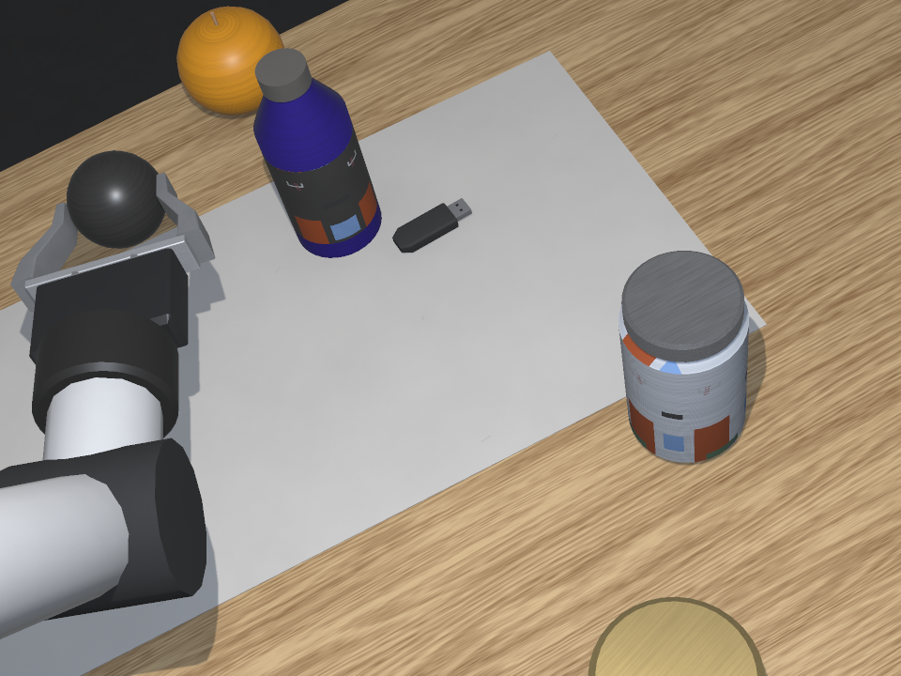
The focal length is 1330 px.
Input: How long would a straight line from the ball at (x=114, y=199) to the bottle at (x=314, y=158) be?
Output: approx. 11.8 cm
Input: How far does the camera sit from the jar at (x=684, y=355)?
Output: approx. 64.5 cm
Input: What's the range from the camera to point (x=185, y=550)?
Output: approx. 60.4 cm
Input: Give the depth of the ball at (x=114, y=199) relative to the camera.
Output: approx. 74.5 cm
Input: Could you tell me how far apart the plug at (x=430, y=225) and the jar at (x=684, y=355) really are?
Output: approx. 25.4 cm
